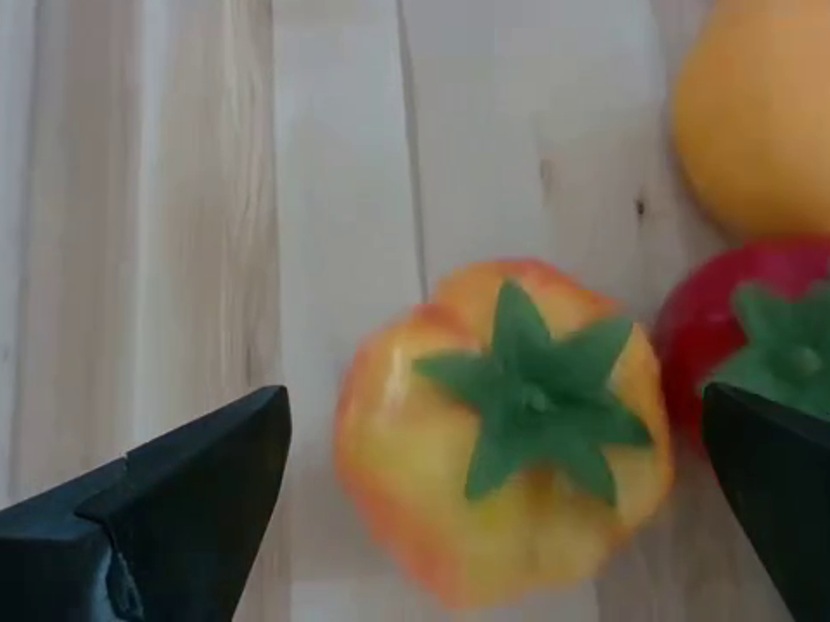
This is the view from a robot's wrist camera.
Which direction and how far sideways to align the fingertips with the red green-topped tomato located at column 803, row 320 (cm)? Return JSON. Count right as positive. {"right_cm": 6.7}
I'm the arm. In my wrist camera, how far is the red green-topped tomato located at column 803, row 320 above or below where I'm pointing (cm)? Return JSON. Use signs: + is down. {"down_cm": -1.4}
